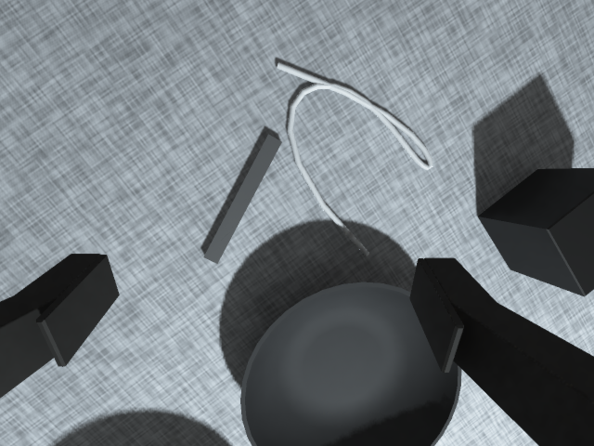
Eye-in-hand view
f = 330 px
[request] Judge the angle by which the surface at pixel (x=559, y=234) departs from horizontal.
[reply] 0 deg.
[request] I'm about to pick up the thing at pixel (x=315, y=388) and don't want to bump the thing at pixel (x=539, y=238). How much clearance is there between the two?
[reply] 7.9 cm.
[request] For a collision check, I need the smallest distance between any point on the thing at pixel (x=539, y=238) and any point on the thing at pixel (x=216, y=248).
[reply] 16.9 cm.
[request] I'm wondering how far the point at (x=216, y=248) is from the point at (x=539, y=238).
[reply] 21.9 cm.
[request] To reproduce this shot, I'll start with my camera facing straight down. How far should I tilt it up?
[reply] 12 deg.
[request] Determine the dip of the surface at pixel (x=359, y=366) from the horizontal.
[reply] 0 deg.
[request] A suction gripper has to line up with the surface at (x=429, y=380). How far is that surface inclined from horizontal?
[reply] 45 deg.
